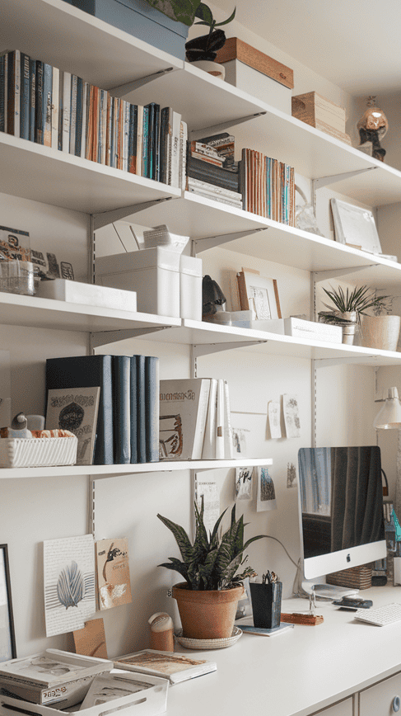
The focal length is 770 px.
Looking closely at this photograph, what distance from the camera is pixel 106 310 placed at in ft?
5.51

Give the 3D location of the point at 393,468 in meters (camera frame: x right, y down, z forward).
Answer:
(0.85, 0.49, 3.36)

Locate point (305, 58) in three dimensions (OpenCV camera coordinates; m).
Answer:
(0.40, -1.13, 3.04)

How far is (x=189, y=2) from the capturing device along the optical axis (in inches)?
76.2

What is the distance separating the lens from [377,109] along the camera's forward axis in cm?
315

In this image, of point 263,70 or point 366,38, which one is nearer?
point 263,70

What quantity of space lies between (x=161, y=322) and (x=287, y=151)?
1.07 meters

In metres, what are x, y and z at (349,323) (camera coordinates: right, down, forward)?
(0.53, -0.12, 2.76)

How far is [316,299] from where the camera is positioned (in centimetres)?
300

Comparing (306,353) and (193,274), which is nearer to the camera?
(193,274)

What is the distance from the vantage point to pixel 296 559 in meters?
2.76

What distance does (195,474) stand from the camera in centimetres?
234

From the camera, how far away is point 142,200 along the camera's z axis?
6.31 feet

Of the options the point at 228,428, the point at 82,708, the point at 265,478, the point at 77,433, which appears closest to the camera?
the point at 82,708

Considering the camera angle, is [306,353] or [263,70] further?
[306,353]

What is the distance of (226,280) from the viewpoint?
2.55m

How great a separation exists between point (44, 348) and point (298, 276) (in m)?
1.30

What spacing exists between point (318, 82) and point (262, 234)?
112 centimetres

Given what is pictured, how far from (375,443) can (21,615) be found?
199 centimetres

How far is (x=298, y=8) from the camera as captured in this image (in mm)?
2662

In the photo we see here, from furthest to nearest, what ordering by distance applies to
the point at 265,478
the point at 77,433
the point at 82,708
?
the point at 265,478 → the point at 77,433 → the point at 82,708

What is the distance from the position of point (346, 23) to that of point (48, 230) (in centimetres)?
147

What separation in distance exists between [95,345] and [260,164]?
782 millimetres
